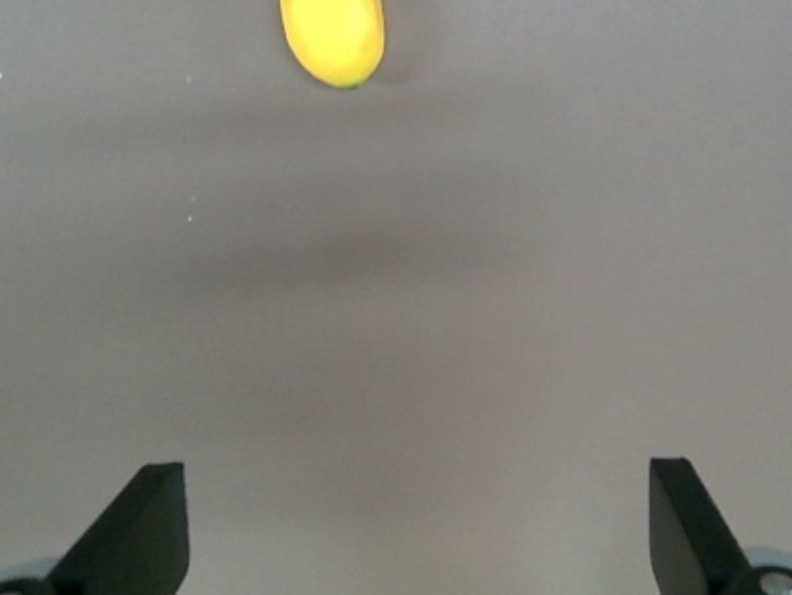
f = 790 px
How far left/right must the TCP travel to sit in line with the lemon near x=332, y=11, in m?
left 0.07m
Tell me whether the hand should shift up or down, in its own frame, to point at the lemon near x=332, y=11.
up
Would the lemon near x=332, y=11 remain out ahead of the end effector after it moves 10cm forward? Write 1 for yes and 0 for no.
1
